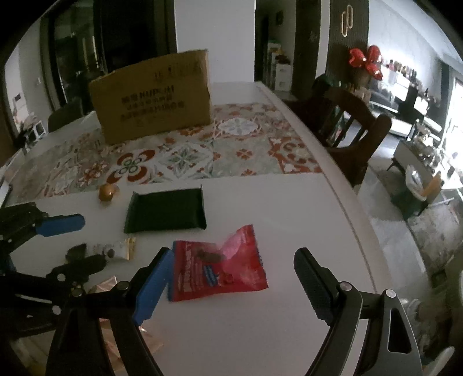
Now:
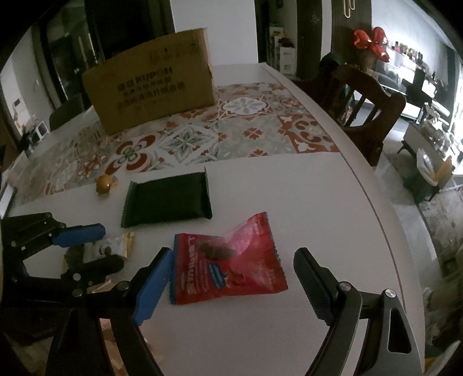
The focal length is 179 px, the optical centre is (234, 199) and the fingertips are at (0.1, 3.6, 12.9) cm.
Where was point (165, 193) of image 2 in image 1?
[165, 205]
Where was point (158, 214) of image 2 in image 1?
[158, 222]
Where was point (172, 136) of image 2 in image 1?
[170, 152]
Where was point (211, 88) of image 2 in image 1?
[209, 108]
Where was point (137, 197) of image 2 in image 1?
[139, 207]
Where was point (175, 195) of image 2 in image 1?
[174, 207]
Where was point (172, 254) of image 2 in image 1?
[171, 255]
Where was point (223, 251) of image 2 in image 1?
[216, 256]
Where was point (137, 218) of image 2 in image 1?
[139, 226]
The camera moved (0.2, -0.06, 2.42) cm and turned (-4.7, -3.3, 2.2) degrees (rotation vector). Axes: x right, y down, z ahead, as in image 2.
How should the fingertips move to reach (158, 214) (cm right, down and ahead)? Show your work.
Match in image 1: (158, 222)
Lens distortion: small
Without the rotation = (158, 222) rotated by (4.7, 3.3, -2.2) degrees = (171, 209)
Shift in x = 171 - 158 = 13 px
Pixels from centre = 171 - 234 = -63 px
Depth = (focal length · move right - pixels from centre · move ahead) / shift = (179 · 0.2 - (-63) · 2.42) / 13 = (35.8 - (-152.46)) / 13 = 188.26 / 13 = 14.5 cm
Right of the camera ≈ -6.6 cm
Down from the camera ≈ 1.3 cm
From the fingertips = (right, down, depth) - fingertips = (-6.6, 1.3, 14.5) - (0.1, 3.6, 12.9) = (-6.7, -2.3, 1.6) cm
Between the fingers? no
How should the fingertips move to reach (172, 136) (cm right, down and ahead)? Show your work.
Match in image 1: (170, 152)
Lens distortion: small
Without the rotation = (170, 152) rotated by (4.7, 3.3, -2.2) degrees = (178, 139)
Shift in x = 178 - 172 = 6 px, too small to triangulate
Estimated depth ≈ 23.9 cm
Right of the camera ≈ -9.1 cm
Down from the camera ≈ -9.2 cm
From the fingertips = (right, down, depth) - fingertips = (-9.1, -9.2, 23.9) - (0.1, 3.6, 12.9) = (-9.2, -12.8, 11.0) cm
Between the fingers? no
